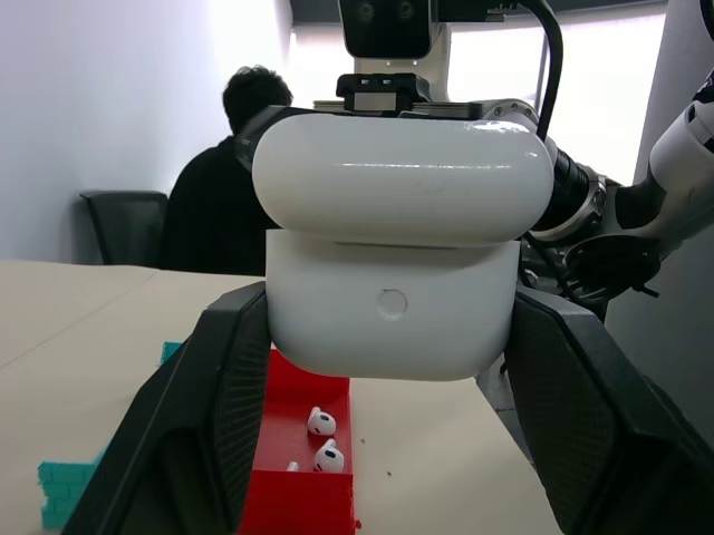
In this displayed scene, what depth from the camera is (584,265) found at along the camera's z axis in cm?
34.6

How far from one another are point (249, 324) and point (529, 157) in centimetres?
5.7

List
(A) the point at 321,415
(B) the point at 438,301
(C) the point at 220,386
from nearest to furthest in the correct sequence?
(C) the point at 220,386 < (B) the point at 438,301 < (A) the point at 321,415

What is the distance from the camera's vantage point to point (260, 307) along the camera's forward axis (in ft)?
0.28

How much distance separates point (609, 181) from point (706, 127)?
7.7 centimetres

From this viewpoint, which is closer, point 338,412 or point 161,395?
point 161,395

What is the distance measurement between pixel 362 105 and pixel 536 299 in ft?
0.44

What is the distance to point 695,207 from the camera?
29.1 cm

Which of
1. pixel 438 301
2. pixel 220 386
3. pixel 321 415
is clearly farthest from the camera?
pixel 321 415

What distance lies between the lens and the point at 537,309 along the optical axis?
0.266 ft

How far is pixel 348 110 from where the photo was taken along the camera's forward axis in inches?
7.42

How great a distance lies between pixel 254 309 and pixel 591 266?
333 mm

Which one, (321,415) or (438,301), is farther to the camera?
(321,415)

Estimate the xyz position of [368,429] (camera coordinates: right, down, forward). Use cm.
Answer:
(0.8, 10.9, 30.2)

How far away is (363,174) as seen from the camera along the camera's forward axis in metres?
0.07

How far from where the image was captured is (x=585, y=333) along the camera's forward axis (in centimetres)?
7.0

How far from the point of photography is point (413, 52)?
180 mm

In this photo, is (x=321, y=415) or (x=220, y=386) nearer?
(x=220, y=386)

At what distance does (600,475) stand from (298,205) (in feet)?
0.20

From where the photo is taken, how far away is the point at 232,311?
3.05 inches

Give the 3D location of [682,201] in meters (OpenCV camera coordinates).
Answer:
(0.219, -0.048, 0.293)

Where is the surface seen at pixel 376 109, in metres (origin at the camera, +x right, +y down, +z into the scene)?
(0.008, -0.070, 0.190)

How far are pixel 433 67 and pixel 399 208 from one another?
14.4 centimetres
